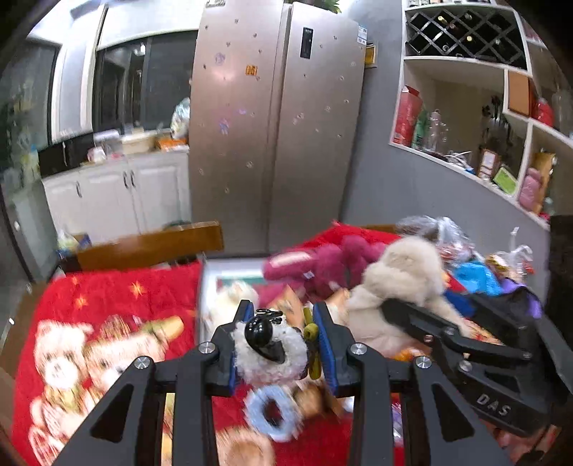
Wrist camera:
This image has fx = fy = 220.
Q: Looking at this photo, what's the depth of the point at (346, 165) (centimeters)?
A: Maybe 120.1 centimeters.
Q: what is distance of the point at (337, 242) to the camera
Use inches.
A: 19.1 inches, roughly.
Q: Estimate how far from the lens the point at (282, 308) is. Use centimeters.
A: Approximately 26.1 centimeters.
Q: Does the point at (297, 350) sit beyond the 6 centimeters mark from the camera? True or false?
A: True.
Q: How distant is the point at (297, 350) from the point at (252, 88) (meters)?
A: 1.098 meters or so.
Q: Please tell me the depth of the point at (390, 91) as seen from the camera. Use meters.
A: Approximately 0.827 meters.
